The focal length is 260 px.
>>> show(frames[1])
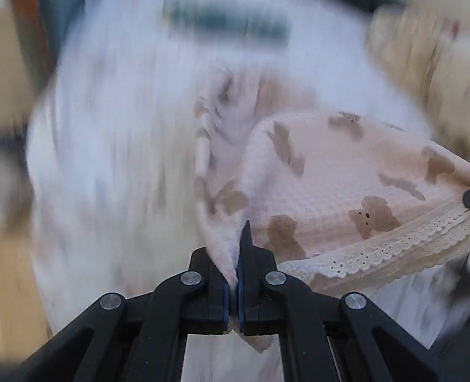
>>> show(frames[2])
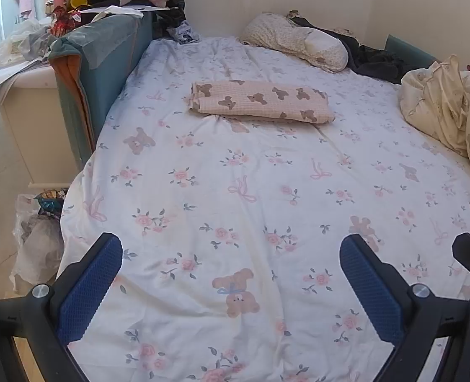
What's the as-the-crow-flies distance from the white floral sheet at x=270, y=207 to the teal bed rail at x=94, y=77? approximately 371 mm
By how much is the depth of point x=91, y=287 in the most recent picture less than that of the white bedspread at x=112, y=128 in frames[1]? 249 mm
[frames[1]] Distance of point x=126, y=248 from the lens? approximately 263 mm
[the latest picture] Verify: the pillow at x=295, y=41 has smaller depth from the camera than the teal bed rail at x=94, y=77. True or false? false
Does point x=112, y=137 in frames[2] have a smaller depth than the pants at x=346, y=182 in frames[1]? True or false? false
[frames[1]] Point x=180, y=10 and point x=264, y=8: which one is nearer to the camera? point x=180, y=10
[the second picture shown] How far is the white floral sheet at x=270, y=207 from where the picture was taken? approximately 399 mm
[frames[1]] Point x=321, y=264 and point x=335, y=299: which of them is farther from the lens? point x=321, y=264
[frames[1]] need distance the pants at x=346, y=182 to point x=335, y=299 approximately 112 mm
